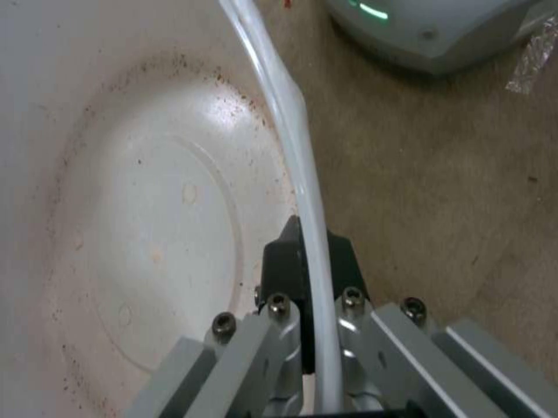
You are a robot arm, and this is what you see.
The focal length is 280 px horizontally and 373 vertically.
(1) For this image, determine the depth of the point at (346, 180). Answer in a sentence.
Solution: The point at (346, 180) sits about 29.5in away.
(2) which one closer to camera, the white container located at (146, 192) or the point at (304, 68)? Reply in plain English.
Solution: The white container located at (146, 192), by the look of it.
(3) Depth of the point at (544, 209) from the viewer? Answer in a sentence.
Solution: I'd say 23.7in.
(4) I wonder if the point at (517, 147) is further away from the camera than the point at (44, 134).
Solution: Yes
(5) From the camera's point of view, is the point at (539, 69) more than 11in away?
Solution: Yes
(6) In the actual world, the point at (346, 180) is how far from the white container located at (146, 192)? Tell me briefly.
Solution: 24.7in
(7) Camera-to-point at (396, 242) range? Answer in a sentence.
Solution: It's about 27.6in away.
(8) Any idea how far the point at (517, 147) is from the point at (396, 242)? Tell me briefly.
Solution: roughly 11.7in
